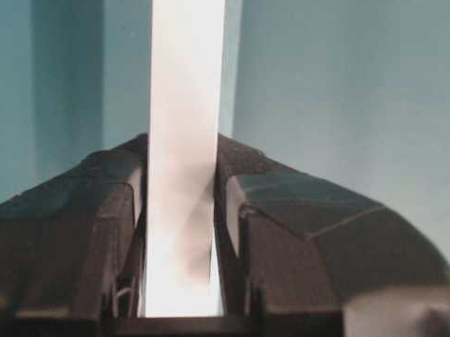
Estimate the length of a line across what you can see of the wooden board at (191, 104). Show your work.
Actual size ≈ 1.4 cm
Edges: (151, 104), (220, 105)
Size in the image = √((220 - 151)² + (105 - 104)²) = 69 px
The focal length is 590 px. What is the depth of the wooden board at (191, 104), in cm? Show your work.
Depth = focal length · actual size / size in the image = 590 · 1.4 / 69 = 12.0 cm
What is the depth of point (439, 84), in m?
0.274
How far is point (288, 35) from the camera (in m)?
0.270
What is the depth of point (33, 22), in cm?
26.5
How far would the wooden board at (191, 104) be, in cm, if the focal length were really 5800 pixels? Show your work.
Depth = focal length · actual size / size in the image = 5800 · 1.4 / 69 = 117.7 cm
